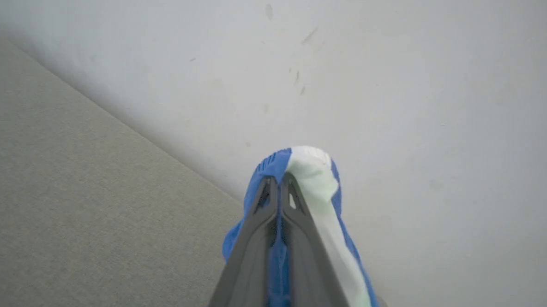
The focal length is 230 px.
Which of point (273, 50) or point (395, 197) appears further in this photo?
point (395, 197)

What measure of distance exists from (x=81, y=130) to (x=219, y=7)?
0.856 ft

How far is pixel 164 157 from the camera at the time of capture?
0.37 meters

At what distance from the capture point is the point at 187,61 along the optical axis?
381 mm

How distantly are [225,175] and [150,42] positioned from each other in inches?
11.11

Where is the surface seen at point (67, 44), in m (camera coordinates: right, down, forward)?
(-0.429, -0.227, 0.462)

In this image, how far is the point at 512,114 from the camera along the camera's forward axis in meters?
0.26

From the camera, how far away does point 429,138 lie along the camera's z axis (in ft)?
1.01

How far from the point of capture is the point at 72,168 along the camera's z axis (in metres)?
0.28

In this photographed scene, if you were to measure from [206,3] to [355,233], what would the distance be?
0.47 m

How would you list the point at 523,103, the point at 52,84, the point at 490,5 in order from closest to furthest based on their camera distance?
the point at 490,5, the point at 523,103, the point at 52,84

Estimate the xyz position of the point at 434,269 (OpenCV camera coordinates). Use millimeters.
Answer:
(309, 224, 427)

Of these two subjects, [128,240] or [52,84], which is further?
[52,84]

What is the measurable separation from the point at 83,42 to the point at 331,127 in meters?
0.51

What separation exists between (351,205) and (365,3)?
316 millimetres

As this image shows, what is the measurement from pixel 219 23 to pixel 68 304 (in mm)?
366

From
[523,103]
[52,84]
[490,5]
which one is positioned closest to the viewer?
[490,5]

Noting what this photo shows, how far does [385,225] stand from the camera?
0.41m

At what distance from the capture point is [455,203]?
0.34 metres

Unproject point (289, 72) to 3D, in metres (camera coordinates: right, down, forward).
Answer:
(0.022, -0.119, 0.331)

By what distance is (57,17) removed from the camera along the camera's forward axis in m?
0.43

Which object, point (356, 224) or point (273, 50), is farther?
point (356, 224)

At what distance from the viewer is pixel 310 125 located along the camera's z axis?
36.2 centimetres
